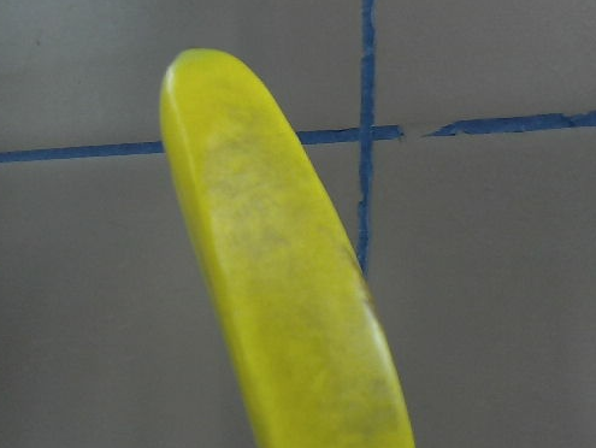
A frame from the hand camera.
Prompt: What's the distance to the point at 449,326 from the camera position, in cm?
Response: about 35 centimeters

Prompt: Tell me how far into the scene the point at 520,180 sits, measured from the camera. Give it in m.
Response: about 0.35 meters

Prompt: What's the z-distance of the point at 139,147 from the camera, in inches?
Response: about 18 inches

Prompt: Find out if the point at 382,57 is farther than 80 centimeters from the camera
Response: no

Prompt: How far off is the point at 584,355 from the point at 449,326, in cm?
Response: about 8 centimeters

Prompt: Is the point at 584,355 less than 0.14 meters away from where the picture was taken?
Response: no

